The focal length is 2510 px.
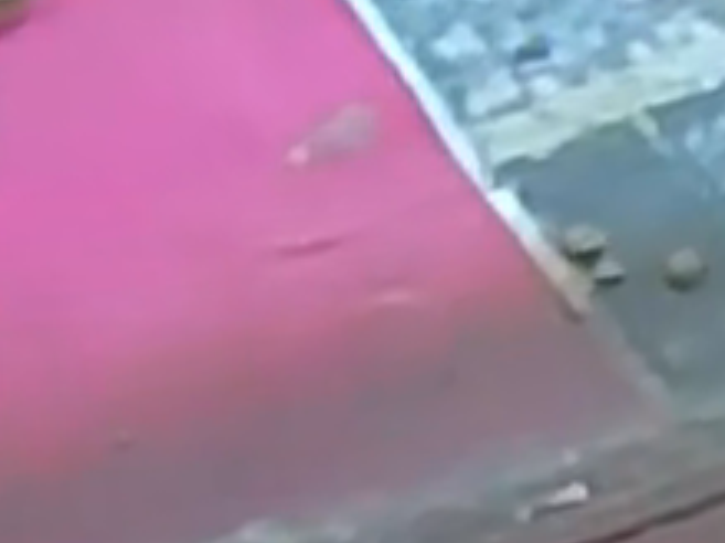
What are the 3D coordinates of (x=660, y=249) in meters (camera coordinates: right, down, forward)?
(0.069, -0.005, 0.590)

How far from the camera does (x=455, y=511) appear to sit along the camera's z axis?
53.4cm

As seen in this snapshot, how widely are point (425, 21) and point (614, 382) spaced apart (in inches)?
4.93

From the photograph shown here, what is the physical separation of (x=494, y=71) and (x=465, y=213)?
1.85 inches

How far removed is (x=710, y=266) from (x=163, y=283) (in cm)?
12.7

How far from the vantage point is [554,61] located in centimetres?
63.2

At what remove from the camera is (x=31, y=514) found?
531 millimetres

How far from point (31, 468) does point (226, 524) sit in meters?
0.045

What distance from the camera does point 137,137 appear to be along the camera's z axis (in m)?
0.592

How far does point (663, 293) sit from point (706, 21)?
0.094m

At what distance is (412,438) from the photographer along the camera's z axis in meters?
0.548

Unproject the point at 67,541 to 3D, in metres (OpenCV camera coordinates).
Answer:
(-0.062, 0.057, 0.526)

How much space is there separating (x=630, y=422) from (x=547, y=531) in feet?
0.121

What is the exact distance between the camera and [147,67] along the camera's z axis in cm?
61.2

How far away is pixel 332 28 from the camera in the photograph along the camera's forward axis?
0.635m

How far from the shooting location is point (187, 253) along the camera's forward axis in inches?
22.47

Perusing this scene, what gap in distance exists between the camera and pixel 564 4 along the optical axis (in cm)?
64.4

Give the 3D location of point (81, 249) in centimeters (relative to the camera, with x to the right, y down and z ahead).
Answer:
(-6.4, -0.5, 57.3)
